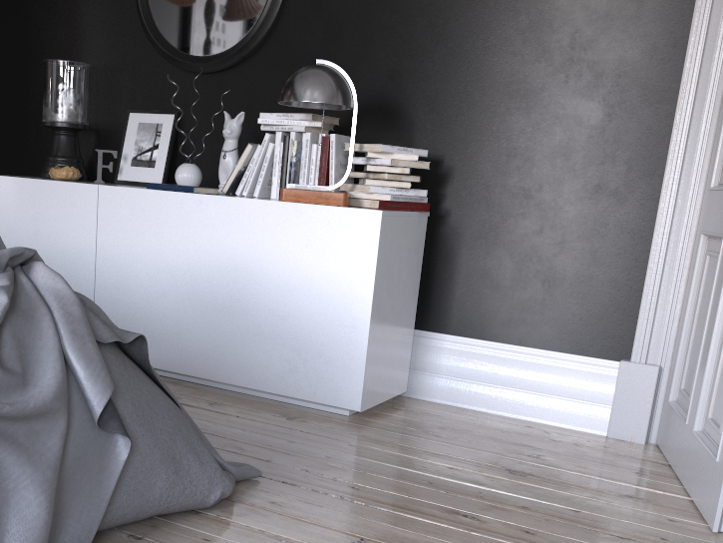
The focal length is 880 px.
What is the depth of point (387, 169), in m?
3.923
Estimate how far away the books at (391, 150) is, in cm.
390.9
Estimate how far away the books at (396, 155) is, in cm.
394.5
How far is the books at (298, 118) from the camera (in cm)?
415.1
